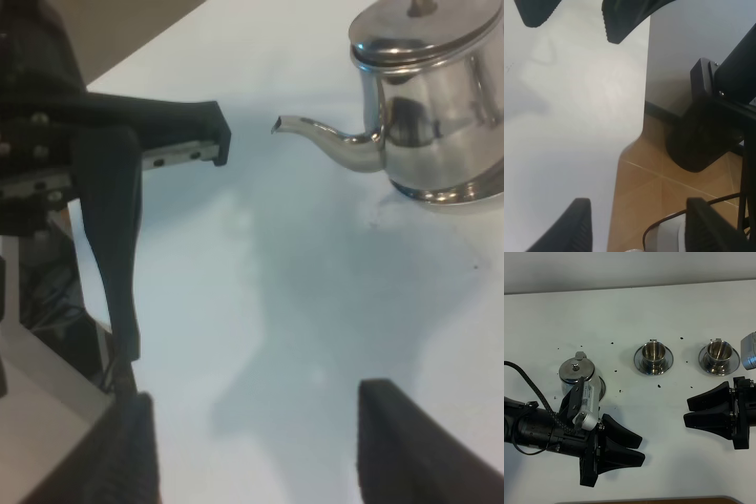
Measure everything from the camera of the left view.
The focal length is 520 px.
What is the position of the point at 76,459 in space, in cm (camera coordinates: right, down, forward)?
(-2.9, 3.4, 8.8)

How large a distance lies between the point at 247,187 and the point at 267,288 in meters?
0.10

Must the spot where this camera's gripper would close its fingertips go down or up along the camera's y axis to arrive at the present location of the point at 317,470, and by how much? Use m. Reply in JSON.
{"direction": "down", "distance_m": 0.065}

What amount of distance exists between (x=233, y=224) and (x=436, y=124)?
0.521 ft

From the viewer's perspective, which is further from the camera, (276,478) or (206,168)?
(206,168)

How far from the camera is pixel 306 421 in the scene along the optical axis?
26.6cm

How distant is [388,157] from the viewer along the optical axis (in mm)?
313

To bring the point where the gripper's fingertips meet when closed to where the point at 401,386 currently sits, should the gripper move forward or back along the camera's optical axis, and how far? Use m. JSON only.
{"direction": "forward", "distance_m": 0.137}

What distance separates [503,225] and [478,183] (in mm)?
29

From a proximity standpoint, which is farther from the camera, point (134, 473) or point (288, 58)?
point (288, 58)

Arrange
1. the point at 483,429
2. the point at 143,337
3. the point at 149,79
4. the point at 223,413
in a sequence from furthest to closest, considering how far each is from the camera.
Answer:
the point at 149,79 → the point at 143,337 → the point at 223,413 → the point at 483,429

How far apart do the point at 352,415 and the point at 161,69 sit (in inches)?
19.67

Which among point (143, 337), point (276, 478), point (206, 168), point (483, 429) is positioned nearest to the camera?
point (483, 429)

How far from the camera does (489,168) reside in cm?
29.6

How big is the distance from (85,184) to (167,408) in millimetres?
182

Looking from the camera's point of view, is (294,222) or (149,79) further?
(149,79)

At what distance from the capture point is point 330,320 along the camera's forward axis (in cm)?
29.6

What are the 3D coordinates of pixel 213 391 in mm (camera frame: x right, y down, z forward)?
(-22, 80, 302)

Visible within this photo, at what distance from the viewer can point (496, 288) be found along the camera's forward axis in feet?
0.87

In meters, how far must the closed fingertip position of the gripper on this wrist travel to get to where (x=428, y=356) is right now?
0.16

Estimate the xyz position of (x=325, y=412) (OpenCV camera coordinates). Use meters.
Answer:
(0.036, 0.079, 0.264)

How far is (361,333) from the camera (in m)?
0.28

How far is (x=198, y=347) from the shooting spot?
32.8 cm

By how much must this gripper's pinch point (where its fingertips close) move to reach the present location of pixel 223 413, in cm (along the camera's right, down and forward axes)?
(-1.6, 5.3, 17.3)

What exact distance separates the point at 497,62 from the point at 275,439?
0.719 ft

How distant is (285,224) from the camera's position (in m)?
0.36

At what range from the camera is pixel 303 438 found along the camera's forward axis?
10.28 inches
